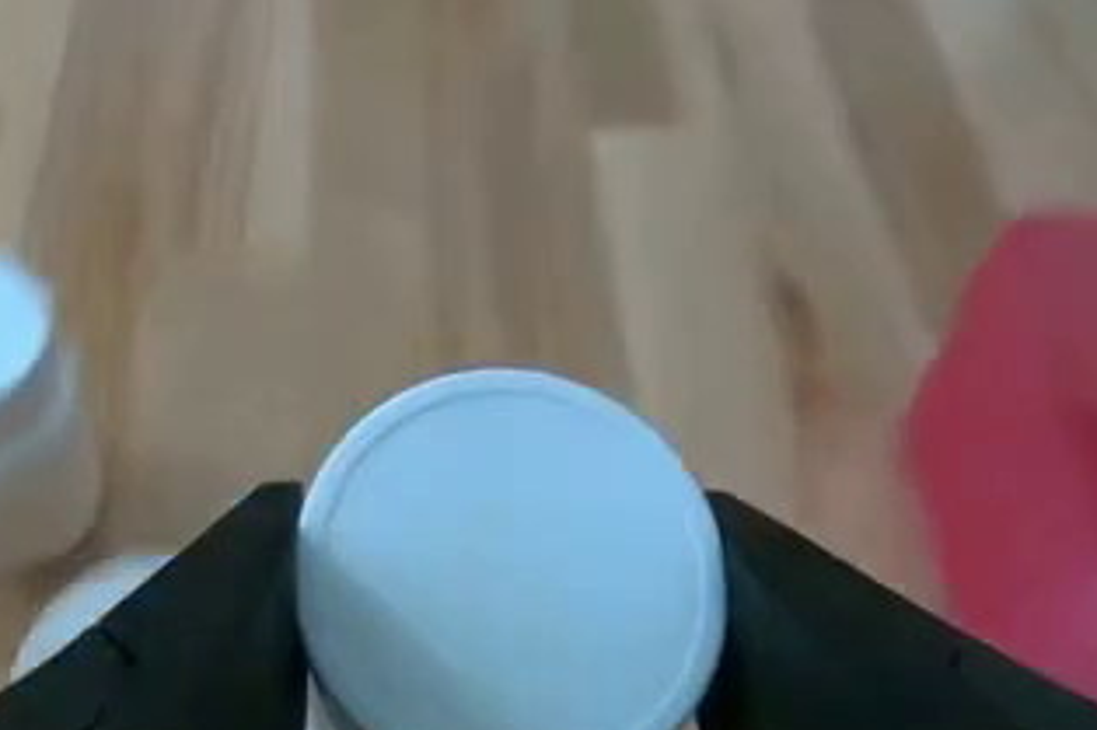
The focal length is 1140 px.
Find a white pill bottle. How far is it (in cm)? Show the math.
Location: (508, 588)
Edge pixels: (298, 609), (724, 609)
Apparent span = 724 - 298 = 426 px
True span ~ 3.4 cm
Distance from the camera = focal length * true span / apparent span = 1140 * 3.4 / 426 = 9.1 cm
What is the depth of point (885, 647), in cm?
7.3
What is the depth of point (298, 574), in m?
0.093
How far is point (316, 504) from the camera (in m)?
0.094
